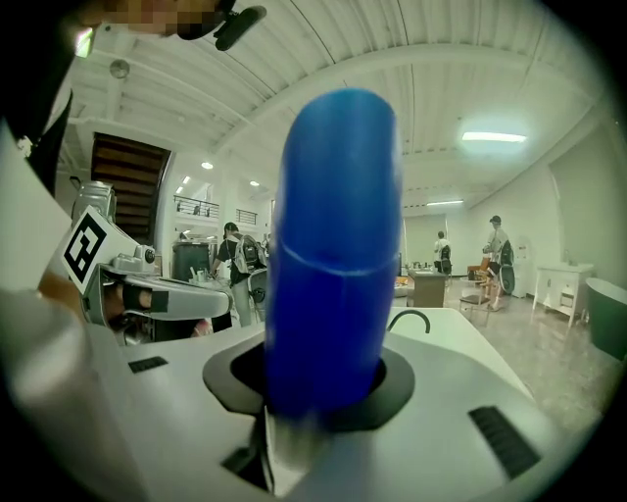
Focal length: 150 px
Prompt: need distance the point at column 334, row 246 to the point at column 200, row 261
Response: around 280 cm

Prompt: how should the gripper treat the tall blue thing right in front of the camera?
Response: Close on it gently and keep it upright, since it's unclear how rigid it is.

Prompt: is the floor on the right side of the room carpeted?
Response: No, it's a hard, shiny floor.

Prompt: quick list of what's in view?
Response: Blue cylindrical object, black-and-white marker, people, white cabinet, ceiling lights.

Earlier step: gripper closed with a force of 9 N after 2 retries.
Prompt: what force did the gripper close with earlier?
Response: It closed with a force of 9 N.

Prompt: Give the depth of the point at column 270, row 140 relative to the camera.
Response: around 207 cm

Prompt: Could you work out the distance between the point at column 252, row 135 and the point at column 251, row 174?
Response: around 91 cm

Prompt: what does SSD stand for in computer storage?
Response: Solid-state drive.

